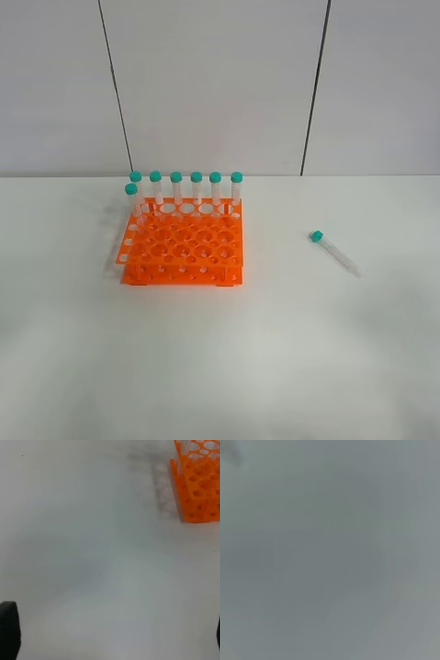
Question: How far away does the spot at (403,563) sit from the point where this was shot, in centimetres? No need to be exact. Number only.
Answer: 45

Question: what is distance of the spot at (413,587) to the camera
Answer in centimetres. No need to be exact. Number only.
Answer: 44

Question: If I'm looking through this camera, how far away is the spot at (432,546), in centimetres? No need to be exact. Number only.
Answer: 46

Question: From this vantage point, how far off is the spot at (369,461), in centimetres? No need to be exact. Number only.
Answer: 50

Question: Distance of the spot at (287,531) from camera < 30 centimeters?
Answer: no

